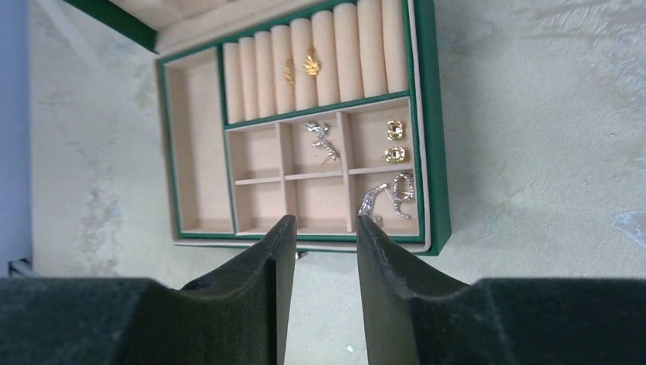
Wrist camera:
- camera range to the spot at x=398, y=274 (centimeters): 8
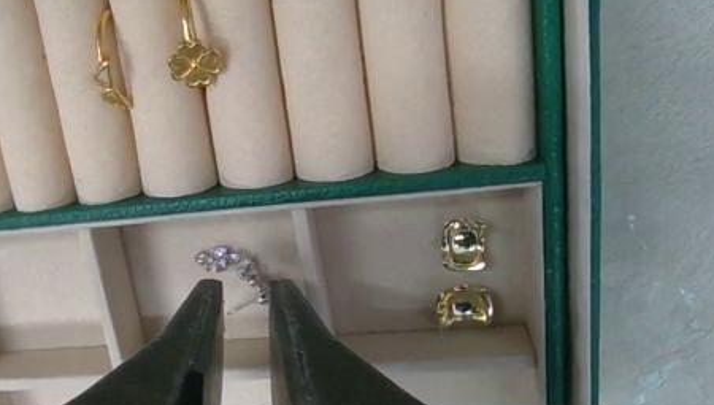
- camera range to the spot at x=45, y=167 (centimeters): 14
